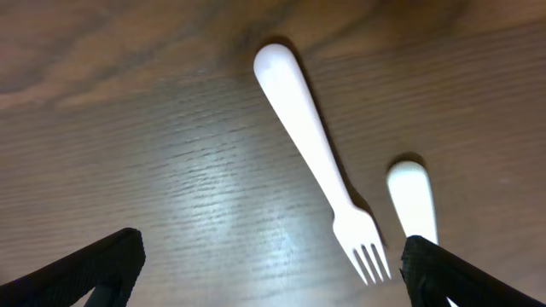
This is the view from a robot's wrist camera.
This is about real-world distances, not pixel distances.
Pixel (183, 240) and pixel (537, 102) sit about 0.23 m from each other.
Pixel (267, 135) has a depth from the camera of 0.16 m.
The depth at pixel (464, 127) is 0.15 m.
From the viewpoint of this photo, pixel (183, 240) is 0.20 m away.
